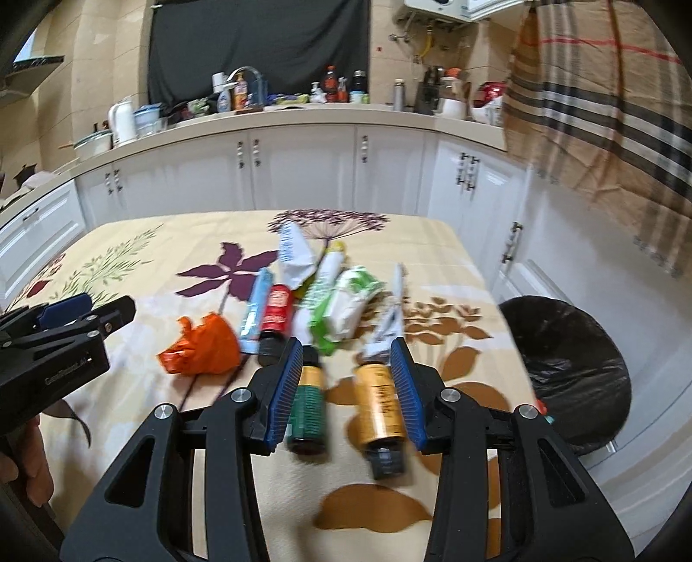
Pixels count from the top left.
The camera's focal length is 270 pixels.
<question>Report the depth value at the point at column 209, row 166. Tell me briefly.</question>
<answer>958 millimetres.</answer>
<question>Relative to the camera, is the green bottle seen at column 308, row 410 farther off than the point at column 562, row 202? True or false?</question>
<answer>False</answer>
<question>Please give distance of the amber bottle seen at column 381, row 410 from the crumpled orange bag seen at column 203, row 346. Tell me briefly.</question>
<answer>Approximately 117 millimetres.</answer>
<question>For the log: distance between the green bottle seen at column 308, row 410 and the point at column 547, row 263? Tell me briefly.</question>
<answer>Around 590 millimetres, point to point.</answer>
